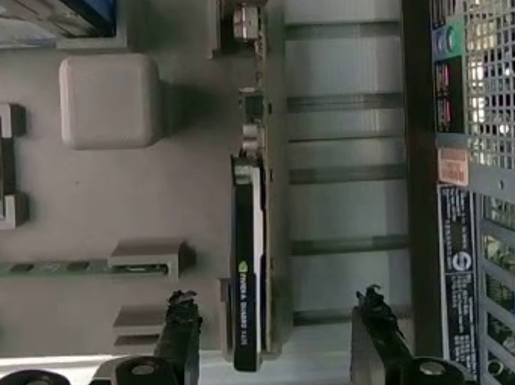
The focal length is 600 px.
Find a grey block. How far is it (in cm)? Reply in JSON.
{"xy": [111, 106], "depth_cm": 18.0}
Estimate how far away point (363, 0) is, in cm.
32.7
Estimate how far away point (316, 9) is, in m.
0.33
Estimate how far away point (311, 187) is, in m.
0.33
